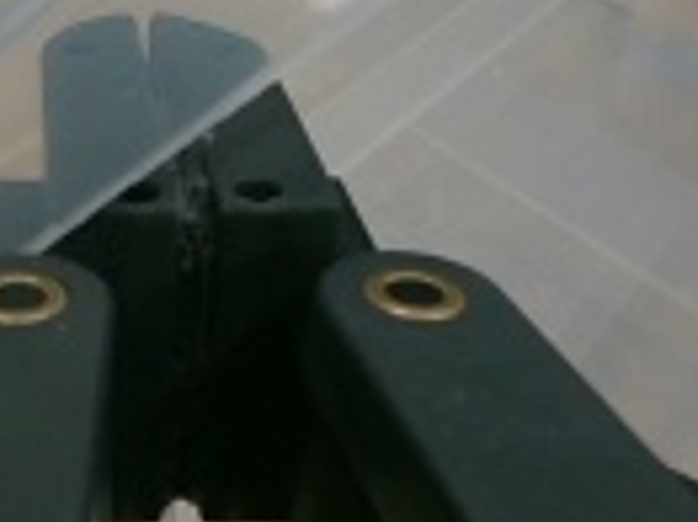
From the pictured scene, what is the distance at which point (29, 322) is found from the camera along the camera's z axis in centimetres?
7.2

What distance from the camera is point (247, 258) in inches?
3.37

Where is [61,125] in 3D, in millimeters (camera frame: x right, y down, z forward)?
(-22, -10, 87)

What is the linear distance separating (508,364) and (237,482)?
0.03 metres

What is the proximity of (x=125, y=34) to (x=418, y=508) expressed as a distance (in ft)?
0.14

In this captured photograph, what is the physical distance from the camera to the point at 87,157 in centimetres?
8.6

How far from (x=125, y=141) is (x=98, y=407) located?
0.086 ft

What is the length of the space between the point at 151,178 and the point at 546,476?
0.04 metres

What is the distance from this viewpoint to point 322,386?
7.8 cm

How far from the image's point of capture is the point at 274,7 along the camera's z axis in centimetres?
8.5

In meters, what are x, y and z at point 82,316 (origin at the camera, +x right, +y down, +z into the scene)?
(-0.017, 0.004, 0.073)

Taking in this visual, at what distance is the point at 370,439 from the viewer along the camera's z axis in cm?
7.2

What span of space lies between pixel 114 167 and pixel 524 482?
38mm

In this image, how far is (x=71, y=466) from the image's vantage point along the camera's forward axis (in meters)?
0.06

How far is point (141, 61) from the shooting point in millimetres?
86

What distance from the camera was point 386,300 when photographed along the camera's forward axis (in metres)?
0.08

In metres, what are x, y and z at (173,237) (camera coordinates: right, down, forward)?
(-0.013, -0.002, 0.085)
